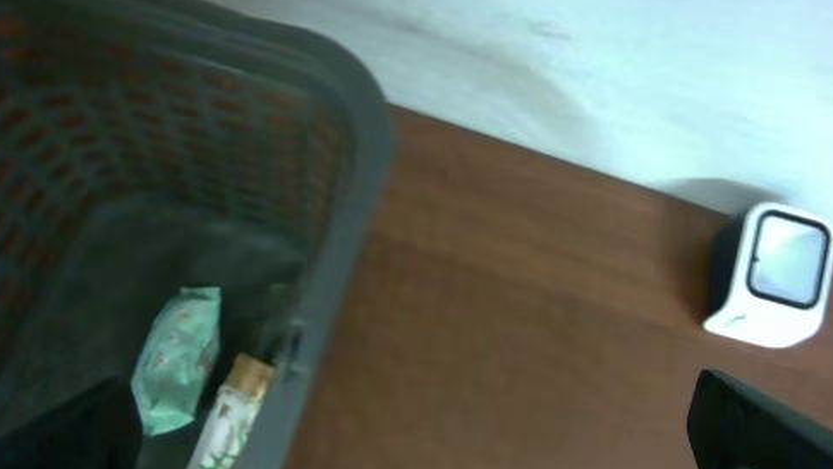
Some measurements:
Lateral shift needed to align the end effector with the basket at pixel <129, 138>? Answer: Left 8.9 in
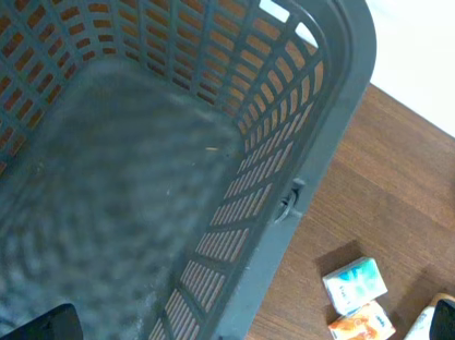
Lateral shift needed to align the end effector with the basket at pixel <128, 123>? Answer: Left 6.5 in
